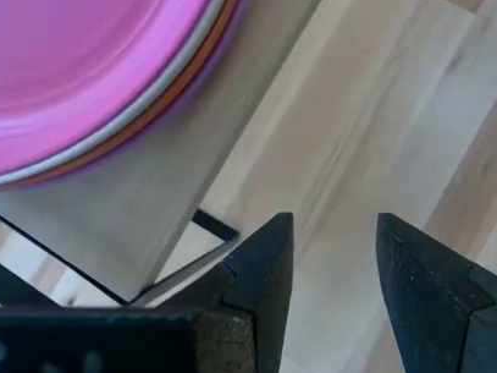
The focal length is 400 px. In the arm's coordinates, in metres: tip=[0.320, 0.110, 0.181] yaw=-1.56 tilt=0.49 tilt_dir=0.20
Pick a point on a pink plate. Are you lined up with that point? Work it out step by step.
Pink plate: pixel (53, 18)
Going straight down, the gripper lands at: (345, 222)
Offset right in the picture ≈ -0.101 m
Offset up in the picture ≈ 0.074 m
Picture right, in the arm's axes = (cos(yaw), sin(yaw)) = (cos(-1.56), sin(-1.56)) = (0.011, -1.000)
Picture up, in the arm's axes = (-sin(yaw), cos(yaw)) = (1.000, 0.011)
Move = offset right × picture right + offset up × picture up = -0.101 × (0.011, -1.000) + 0.074 × (1.000, 0.011) = (0.073, 0.102) m
New position = tip + move = (0.320, 0.110) + (0.073, 0.102) = (0.393, 0.212) m
Distance to move = √(0.073² + 0.102²) = 0.125 m
Lined up (within 0.02 m)? 0.125 ≥ 0.02, so no
